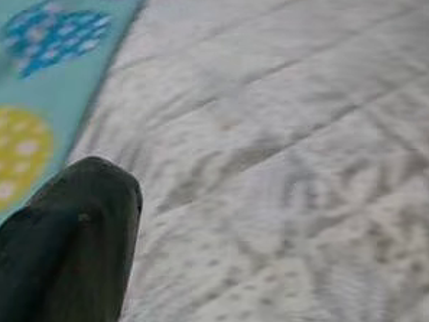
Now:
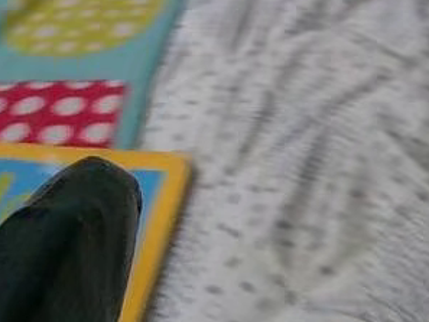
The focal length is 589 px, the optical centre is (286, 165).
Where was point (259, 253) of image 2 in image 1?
out of view
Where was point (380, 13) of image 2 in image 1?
[249, 193]
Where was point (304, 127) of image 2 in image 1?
out of view
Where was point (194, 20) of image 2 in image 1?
hidden
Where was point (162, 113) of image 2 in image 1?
hidden
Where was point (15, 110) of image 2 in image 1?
out of view
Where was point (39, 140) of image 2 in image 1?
out of view
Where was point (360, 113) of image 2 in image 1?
out of view
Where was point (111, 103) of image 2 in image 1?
out of view
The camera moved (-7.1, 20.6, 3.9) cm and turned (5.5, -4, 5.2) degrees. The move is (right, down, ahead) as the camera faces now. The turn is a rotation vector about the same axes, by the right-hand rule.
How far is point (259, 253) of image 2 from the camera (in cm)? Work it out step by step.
In image 1: out of view, so can't triangulate
Depth by eye ≈ 31.1 cm
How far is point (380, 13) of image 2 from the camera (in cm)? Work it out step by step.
In image 1: (249, 193)
Lens distortion: small
Without the rotation = (249, 193) rotated by (-5.5, 4, -5.2) degrees = (295, 251)
Shift in y = 251 - 13 = 238 px
Pixels from centre = 251 - 165 = 86 px
Depth = (focal length · move down - pixels from centre · move ahead) / shift = (589 · 20.6 - 86 · 3.9) / 238 = (12133.4 - 335.4) / 238 = 11798 / 238 = 49.6 cm
